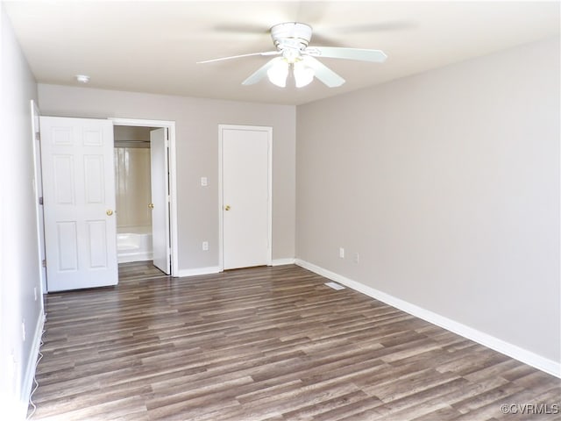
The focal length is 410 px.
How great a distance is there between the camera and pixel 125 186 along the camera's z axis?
7.69 meters

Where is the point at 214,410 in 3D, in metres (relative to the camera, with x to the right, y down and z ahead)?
(-0.38, 1.16, 2.36)

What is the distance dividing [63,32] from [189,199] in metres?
2.82

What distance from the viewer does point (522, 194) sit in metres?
2.96

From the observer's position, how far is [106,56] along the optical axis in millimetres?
3293

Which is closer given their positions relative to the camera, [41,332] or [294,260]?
[41,332]

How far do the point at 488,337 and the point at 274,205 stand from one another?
3.33 meters

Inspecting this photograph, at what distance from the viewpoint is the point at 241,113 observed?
551 centimetres

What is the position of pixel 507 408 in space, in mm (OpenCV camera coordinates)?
(1344, 1168, 2410)

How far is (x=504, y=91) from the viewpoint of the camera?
10.1 feet

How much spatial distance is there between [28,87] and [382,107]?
3318mm

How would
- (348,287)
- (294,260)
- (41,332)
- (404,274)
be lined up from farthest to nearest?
(294,260) → (348,287) → (404,274) → (41,332)

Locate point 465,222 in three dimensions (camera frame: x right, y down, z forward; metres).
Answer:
(1.54, 0.10, 3.41)

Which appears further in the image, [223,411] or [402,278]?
[402,278]

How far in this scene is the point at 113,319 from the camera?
380cm

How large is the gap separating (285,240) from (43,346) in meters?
3.45

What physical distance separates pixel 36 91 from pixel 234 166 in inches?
94.9

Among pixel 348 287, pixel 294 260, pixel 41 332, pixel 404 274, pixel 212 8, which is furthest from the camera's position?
pixel 294 260

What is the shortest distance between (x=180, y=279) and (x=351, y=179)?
2484mm

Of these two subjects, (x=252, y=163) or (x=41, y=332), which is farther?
(x=252, y=163)

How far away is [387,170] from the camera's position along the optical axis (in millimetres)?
4250

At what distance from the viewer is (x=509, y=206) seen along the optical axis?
305 centimetres

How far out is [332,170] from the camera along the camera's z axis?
5.15 m
